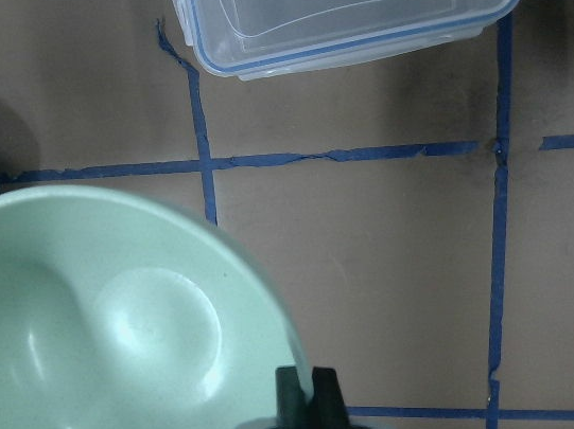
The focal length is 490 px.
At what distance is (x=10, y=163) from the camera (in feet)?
1.441

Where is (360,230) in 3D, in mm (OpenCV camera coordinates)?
(61, 13, 409)

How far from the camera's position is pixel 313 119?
39.2 cm

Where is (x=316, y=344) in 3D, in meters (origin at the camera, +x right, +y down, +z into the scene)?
(0.027, 0.118, 0.442)

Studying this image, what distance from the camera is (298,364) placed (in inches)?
5.72

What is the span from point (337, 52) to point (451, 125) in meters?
0.128

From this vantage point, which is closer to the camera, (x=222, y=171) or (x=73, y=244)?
(x=73, y=244)

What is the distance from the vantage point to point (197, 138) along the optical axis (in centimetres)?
40.9

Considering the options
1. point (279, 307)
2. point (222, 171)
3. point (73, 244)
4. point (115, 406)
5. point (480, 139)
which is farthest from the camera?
point (222, 171)

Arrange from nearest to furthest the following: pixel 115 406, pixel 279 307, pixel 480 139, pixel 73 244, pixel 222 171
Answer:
pixel 279 307, pixel 73 244, pixel 115 406, pixel 480 139, pixel 222 171

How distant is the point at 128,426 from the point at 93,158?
29.0cm

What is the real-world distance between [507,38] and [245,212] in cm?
24.0

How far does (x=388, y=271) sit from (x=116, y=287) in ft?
0.900

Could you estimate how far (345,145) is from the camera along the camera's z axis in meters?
0.394

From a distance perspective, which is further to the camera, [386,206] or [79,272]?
[386,206]

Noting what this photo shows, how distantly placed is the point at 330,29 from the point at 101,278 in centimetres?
26.0

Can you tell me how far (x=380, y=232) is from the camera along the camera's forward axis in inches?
16.04

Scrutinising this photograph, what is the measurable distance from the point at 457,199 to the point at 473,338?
12.3cm

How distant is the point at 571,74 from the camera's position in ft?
1.181

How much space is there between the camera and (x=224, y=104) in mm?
399

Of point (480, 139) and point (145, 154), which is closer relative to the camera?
point (480, 139)

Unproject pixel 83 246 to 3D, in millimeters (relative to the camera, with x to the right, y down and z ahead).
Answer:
(-72, 11, 171)

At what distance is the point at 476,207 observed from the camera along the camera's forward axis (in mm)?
393
